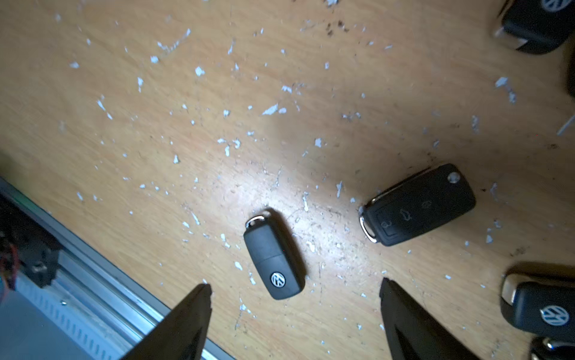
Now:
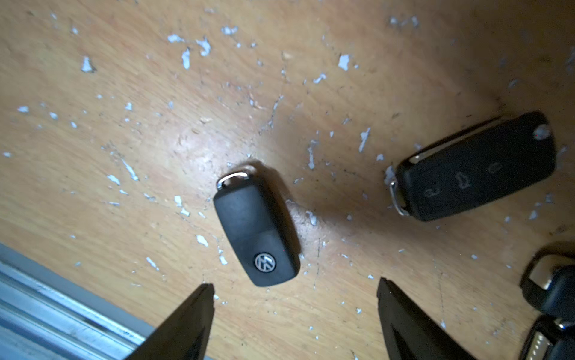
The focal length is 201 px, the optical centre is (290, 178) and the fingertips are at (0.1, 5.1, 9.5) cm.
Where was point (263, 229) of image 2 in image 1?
[275, 254]
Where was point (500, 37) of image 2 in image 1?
[417, 116]
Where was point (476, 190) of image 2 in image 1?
[418, 221]
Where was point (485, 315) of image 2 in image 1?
[476, 335]
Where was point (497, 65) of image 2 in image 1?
[421, 133]
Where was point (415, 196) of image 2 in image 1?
[377, 227]
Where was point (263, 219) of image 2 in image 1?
[275, 247]
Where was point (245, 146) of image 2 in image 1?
[262, 199]
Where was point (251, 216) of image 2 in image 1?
[267, 245]
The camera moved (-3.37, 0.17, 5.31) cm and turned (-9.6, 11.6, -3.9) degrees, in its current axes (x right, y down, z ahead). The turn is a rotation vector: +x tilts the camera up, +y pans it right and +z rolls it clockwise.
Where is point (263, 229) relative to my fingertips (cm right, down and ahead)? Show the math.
In image 1: (275, 254)
Lens distortion: small
Without the rotation = (275, 254) rotated by (9.6, -11.6, 3.9) degrees = (231, 217)
Parallax in x = 231 − 263 = -32 px
Pixels from centre = 231 − 290 = -59 px
Depth = (focal length × move right − pixels from centre × move ahead) / parallax = (201 × (-3.37) − (-59) × 5.31) / (-32) = (-677.37 − (-313.29)) / (-32) = -364.08 / (-32) = 11.4 cm
Right of the camera ≈ -1.5 cm
Down from the camera ≈ 2.7 cm
From the fingertips = (right, down, depth) − fingertips = (-1.5, 2.7, 11.4) − (0.1, 5.1, 9.5) = (-1.6, -2.4, 1.9) cm
Is that point where the fingertips would close? no
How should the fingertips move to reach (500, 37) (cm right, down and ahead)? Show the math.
In image 1: (417, 116)
Lens distortion: small
Without the rotation = (417, 116) rotated by (9.6, -11.6, 3.9) degrees = (376, 93)
Parallax in x = 376 − 500 = -124 px
Pixels from centre = 376 − 290 = 86 px
Depth = (focal length × move right − pixels from centre × move ahead) / parallax = (201 × (-3.37) − 86 × 5.31) / (-124) = (-677.37 − 456.66) / (-124) = -1134.03 / (-124) = 9.1 cm
Right of the camera ≈ 9.5 cm
Down from the camera ≈ -6.0 cm
From the fingertips = (right, down, depth) − fingertips = (9.5, -6.0, 9.1) − (0.1, 5.1, 9.5) = (9.4, -11.1, -0.4) cm
Is that point where the fingertips would close? no
